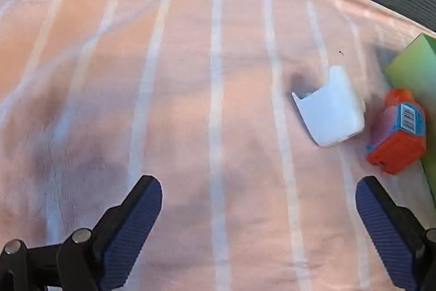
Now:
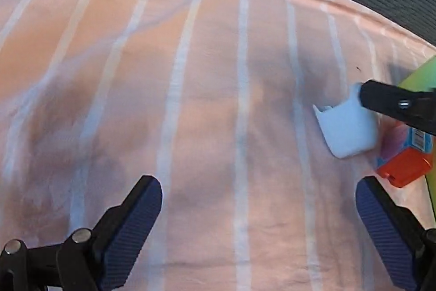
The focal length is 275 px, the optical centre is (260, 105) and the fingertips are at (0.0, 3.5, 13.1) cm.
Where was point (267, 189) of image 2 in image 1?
[246, 183]
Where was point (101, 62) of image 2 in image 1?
[72, 66]
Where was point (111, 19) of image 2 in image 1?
[82, 23]
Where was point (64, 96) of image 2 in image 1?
[37, 102]
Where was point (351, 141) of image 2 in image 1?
[335, 127]
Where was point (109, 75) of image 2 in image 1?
[80, 78]
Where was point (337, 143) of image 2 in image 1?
[320, 130]
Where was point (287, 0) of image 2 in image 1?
out of view
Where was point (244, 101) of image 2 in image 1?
[219, 94]
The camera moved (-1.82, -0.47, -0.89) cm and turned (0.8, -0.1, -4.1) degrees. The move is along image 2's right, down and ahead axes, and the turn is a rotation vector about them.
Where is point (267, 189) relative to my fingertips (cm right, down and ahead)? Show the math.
In image 1: (246, 183)
Lens distortion: small
Without the rotation = (246, 183) rotated by (-0.8, 0.1, 4.1) degrees = (241, 186)
Parallax in x = 241 - 267 = -26 px
Pixels from centre = 241 - 260 = -19 px
Depth = (focal length * move right - pixels from centre * move ahead) / parallax = (275 * (-1.82) - (-19) * (-0.89)) / (-26) = (-500.5 - 16.91) / (-26) = -517.41 / (-26) = 19.9 cm
Right of the camera = (x - centre x) * depth / focal length = (267 - 260) * 19.9 / 275 = 0.5 cm
Down from the camera = (y - centre y) * depth / focal length = (189 - 105) * 19.9 / 275 = 6.1 cm
From the fingertips = (right, down, depth) - fingertips = (0.5, 6.1, 19.9) - (0.0, 3.5, 13.1) = (0.5, 2.6, 6.8) cm
Between the fingers? no
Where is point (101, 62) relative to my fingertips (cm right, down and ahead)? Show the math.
In image 1: (72, 66)
Lens distortion: too large to triangulate
Depth by eye ~ 17.4 cm
Right of the camera ~ -11.6 cm
Down from the camera ~ -3.1 cm
From the fingertips = (right, down, depth) - fingertips = (-11.6, -3.1, 17.4) - (0.0, 3.5, 13.1) = (-11.6, -6.6, 4.3) cm
Between the fingers? no
